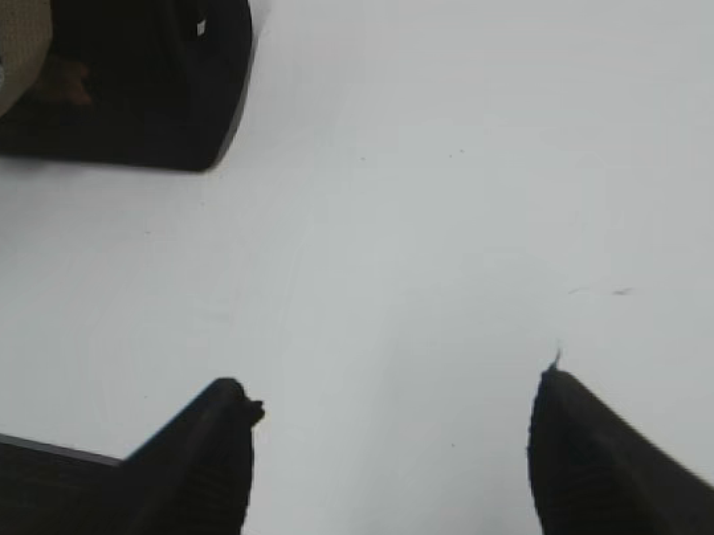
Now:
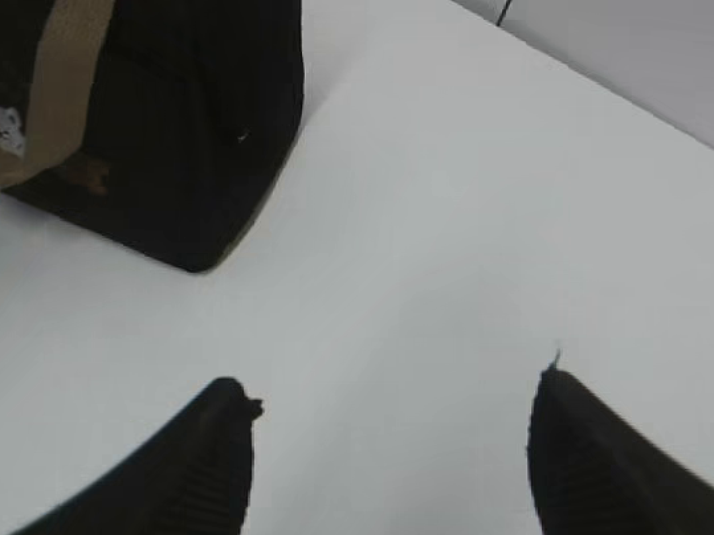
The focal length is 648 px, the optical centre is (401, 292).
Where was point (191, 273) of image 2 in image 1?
[190, 173]
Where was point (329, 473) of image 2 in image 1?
[385, 302]
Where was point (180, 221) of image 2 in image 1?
[168, 113]
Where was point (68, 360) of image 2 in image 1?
[97, 269]
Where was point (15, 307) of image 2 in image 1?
[31, 239]
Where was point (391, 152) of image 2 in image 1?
[352, 35]
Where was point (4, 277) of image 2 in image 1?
[13, 217]
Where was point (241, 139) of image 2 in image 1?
[205, 28]
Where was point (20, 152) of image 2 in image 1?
out of view
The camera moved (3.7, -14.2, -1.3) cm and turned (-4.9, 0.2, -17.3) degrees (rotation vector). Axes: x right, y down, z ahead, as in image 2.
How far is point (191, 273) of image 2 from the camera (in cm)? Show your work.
In image 1: (190, 173)
Lens distortion: small
Corrected for the turn = (190, 173) rotated by (4.9, -0.2, 17.3) degrees = (237, 56)
Parallax in y = 56 − 273 = -217 px
Pixels from centre = 56 − 292 = -236 px
Depth = (focal length × move down − pixels from centre × move ahead) ÷ parallax = (648 × (-14.2) − (-236) × (-1.3)) ÷ (-217) = (-9201.6 − 306.8) ÷ (-217) = -9508.4 ÷ (-217) = 43.8 cm
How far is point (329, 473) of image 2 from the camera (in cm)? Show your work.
In image 1: (385, 302)
Lens distortion: small
Corrected for the turn = (385, 302) rotated by (4.9, -0.2, 17.3) degrees = (389, 242)
Parallax in y = 242 − 473 = -231 px
Pixels from centre = 242 − 292 = -50 px
Depth = (focal length × move down − pixels from centre × move ahead) ÷ parallax = (648 × (-14.2) − (-50) × (-1.3)) ÷ (-231) = (-9201.6 − 65) ÷ (-231) = -9266.6 ÷ (-231) = 40.1 cm
